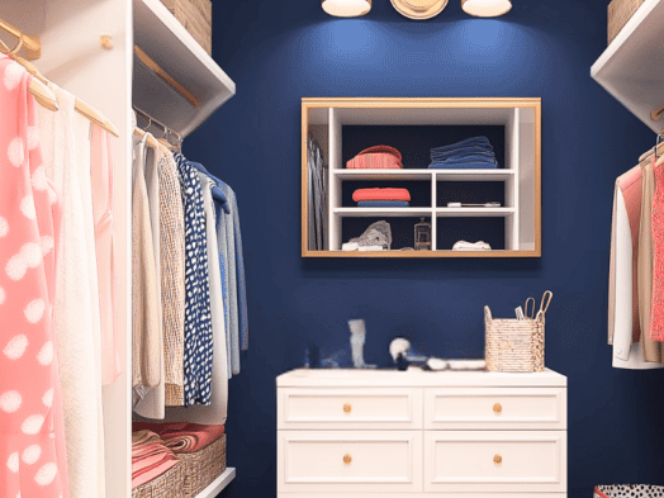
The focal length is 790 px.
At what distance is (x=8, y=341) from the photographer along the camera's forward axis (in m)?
1.43

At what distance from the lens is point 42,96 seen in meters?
1.62

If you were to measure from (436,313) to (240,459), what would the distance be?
3.30 ft

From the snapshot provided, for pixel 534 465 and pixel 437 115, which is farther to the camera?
pixel 437 115

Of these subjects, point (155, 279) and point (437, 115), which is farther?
point (437, 115)

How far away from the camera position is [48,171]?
171 cm

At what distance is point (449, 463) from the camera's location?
2683 millimetres

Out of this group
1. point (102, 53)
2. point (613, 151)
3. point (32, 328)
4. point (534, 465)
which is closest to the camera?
point (32, 328)

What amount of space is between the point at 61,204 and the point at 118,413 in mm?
613

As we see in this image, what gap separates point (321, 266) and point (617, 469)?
1489mm

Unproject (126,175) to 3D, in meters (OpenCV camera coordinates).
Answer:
(-0.52, -0.18, 2.09)

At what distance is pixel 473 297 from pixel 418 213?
0.42 metres

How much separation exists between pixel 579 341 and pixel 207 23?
1.95 metres

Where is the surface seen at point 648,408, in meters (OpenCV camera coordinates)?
(1.31, 0.66, 3.10)

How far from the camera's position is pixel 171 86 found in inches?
114

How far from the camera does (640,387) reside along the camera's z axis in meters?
3.11

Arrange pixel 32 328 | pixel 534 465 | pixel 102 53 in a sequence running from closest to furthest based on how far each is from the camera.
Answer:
1. pixel 32 328
2. pixel 102 53
3. pixel 534 465

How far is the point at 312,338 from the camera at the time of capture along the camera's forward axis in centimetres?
328

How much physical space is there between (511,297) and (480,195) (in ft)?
1.46

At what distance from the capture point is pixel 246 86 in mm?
3389

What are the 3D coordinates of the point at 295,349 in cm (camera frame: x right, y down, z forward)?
(-14, 42, 328)

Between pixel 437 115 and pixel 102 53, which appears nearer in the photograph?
pixel 102 53

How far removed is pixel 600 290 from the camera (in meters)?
3.18
